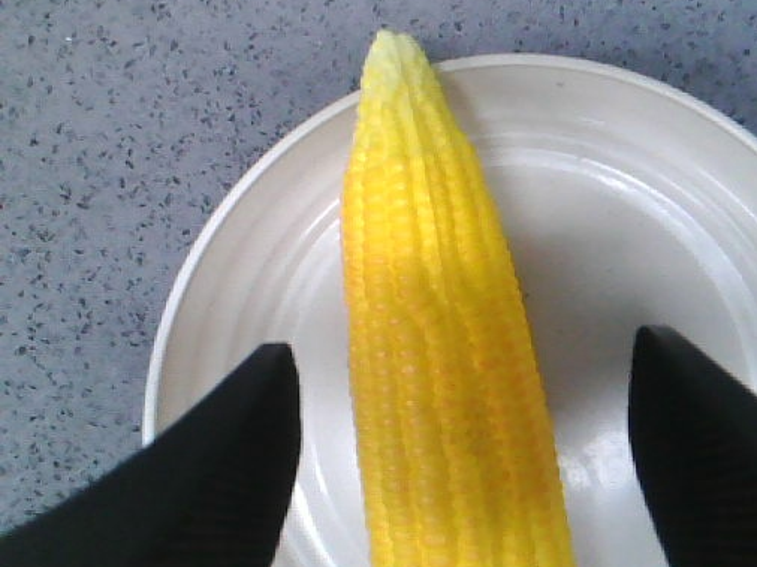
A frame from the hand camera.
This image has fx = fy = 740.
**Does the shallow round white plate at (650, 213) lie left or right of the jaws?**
right

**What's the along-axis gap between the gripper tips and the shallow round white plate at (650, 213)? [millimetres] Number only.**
99

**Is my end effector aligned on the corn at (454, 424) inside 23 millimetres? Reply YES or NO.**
NO.

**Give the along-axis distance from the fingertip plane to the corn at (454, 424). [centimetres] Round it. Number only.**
3

